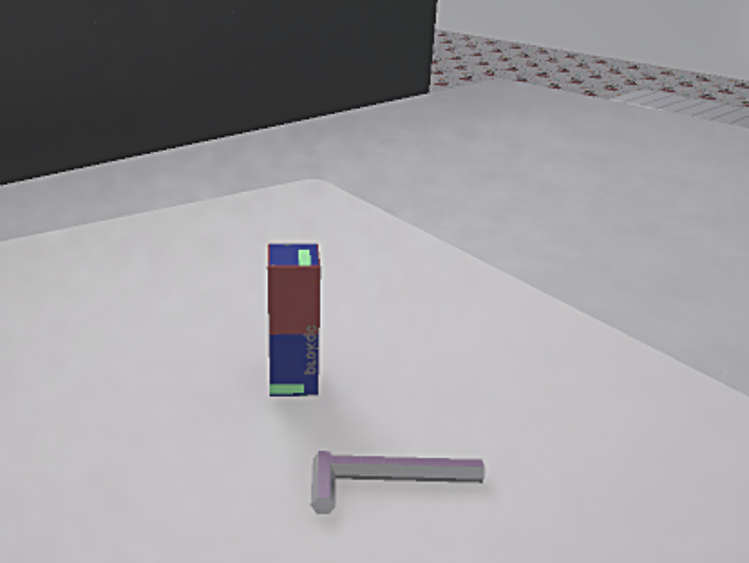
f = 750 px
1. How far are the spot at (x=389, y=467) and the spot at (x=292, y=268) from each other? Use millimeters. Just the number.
95
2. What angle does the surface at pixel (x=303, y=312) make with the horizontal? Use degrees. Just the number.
90
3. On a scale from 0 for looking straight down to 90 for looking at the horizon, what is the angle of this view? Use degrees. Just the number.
64
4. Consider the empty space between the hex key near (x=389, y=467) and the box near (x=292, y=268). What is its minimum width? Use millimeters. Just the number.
51
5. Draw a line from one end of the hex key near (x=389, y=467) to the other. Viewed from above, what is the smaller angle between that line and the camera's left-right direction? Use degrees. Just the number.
2
